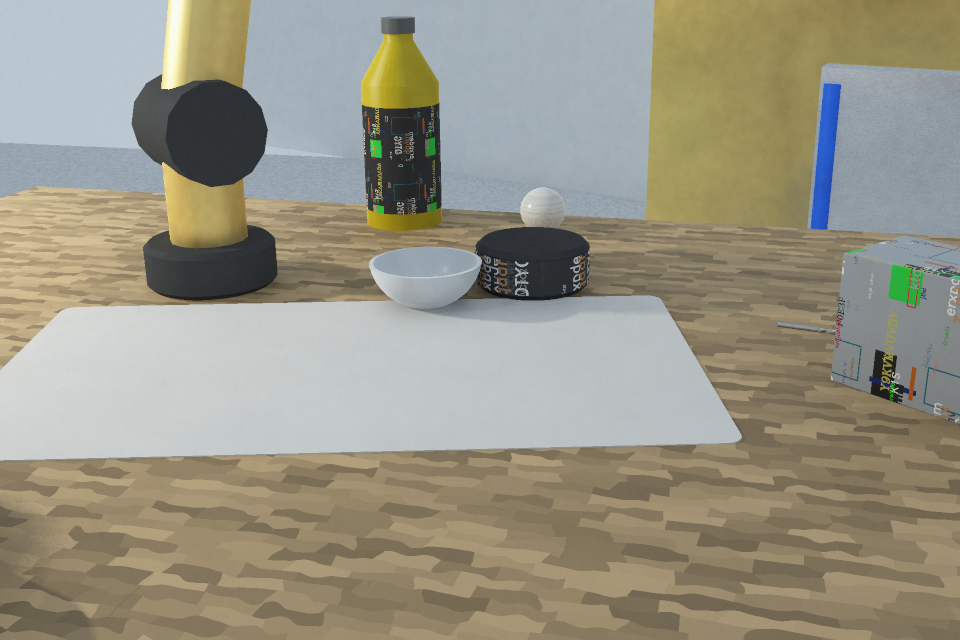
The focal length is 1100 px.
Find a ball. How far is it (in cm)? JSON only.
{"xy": [542, 208], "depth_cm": 95.2}
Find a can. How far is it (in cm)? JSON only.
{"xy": [533, 263], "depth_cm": 78.0}
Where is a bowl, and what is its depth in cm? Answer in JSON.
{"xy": [425, 266], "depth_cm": 82.1}
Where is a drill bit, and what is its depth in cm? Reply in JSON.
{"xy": [805, 328], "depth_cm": 72.8}
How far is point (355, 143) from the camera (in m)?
5.458
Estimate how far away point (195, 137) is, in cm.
76.8
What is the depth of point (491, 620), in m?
0.426
